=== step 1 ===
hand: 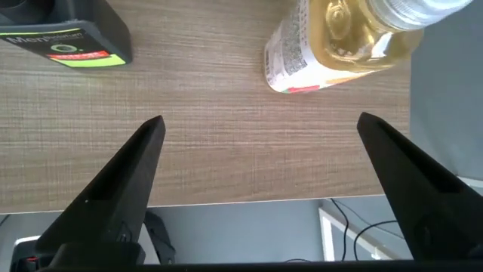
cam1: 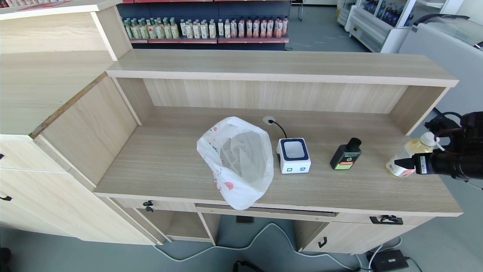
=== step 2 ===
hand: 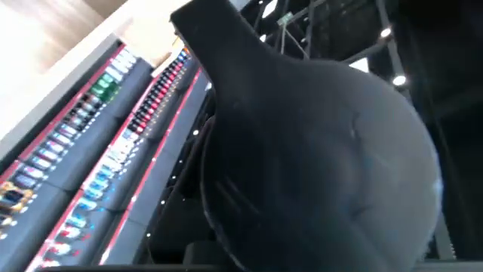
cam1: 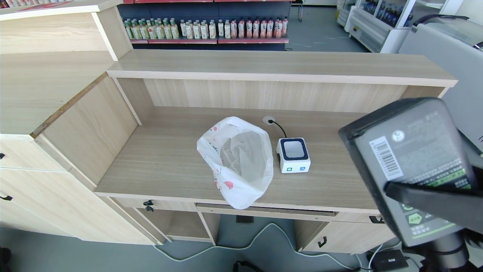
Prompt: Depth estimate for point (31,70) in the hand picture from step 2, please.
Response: 59.0 centimeters

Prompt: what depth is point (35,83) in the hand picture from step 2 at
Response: 54.5 centimeters

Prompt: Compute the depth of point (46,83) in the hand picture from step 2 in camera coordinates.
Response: 53.2 centimeters

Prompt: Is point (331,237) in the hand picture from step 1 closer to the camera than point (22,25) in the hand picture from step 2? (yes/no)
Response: no

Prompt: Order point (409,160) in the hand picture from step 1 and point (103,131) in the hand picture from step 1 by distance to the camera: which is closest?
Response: point (409,160) in the hand picture from step 1

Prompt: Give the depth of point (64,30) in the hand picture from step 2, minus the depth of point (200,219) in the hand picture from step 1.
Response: -32.9 centimeters

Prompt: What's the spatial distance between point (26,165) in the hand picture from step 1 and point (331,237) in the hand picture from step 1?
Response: 110.2 centimeters

